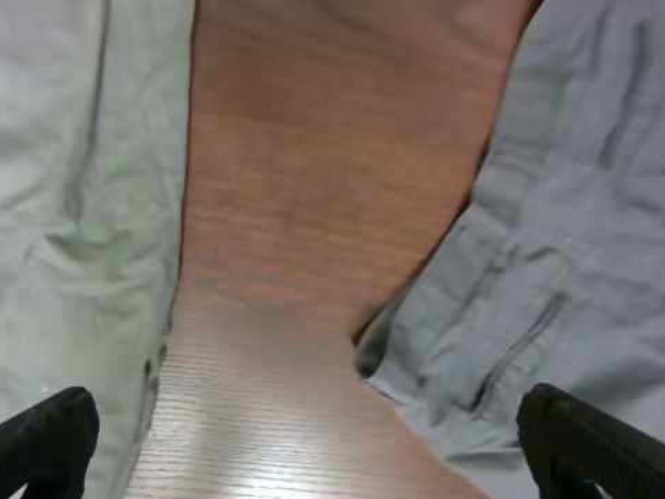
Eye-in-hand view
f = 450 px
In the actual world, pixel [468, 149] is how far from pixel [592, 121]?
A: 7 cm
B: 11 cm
B
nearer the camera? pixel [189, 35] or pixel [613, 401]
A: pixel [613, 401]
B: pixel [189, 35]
B
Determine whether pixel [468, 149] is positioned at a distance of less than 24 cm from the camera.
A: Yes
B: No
B
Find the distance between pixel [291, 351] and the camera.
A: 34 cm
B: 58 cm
A
